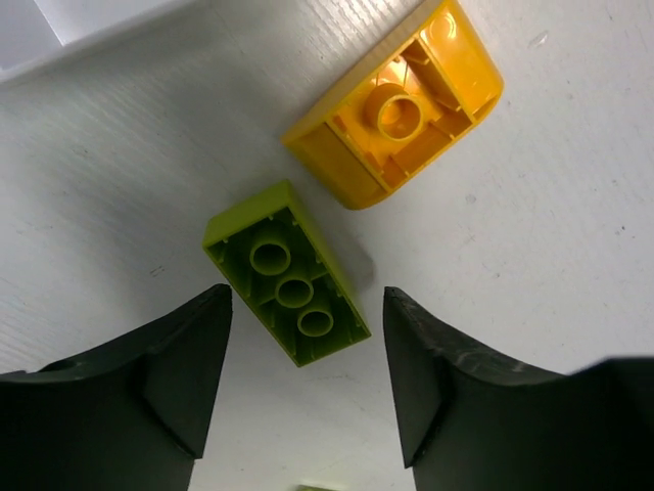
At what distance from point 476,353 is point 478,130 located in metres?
0.085

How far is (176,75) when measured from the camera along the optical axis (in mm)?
118

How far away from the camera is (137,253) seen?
0.147m

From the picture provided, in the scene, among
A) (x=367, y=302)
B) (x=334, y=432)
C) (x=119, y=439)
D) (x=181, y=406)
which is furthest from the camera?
(x=334, y=432)

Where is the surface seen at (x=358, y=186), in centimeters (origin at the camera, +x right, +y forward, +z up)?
(1.2, 12.3, 1.9)

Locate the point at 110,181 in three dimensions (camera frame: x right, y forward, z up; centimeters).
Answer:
(-6.9, 13.3, 2.3)

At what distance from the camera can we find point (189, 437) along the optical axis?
103mm

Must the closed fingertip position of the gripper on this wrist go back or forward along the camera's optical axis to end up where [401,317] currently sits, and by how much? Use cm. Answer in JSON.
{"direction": "back", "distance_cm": 4.0}

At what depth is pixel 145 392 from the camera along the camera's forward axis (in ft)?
0.256

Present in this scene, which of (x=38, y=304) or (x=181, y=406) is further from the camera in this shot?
(x=38, y=304)

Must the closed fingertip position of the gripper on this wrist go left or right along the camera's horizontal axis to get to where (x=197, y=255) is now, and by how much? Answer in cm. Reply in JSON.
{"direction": "left", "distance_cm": 4.0}

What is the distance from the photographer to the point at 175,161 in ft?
0.431

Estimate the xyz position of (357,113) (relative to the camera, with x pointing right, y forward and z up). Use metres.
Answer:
(0.011, 0.117, 0.040)

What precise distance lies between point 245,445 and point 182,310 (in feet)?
0.429

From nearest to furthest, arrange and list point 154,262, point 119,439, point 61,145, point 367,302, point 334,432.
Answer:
point 119,439, point 61,145, point 154,262, point 367,302, point 334,432

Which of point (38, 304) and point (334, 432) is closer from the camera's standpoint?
point (38, 304)

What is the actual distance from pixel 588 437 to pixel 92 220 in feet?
0.487

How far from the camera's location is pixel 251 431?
0.678ft

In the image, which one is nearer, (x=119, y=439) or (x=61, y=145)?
(x=119, y=439)

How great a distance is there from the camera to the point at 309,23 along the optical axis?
11.5cm

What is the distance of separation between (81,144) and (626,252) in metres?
0.215

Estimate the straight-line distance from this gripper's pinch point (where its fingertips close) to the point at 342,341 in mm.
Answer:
23

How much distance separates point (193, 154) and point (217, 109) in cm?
1.7

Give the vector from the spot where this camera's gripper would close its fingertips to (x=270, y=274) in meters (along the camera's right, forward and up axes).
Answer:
(-0.011, -0.017, 0.008)

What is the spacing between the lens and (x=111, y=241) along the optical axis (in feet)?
0.472

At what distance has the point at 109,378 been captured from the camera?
0.066 meters

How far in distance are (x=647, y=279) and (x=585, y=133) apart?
8.7 cm
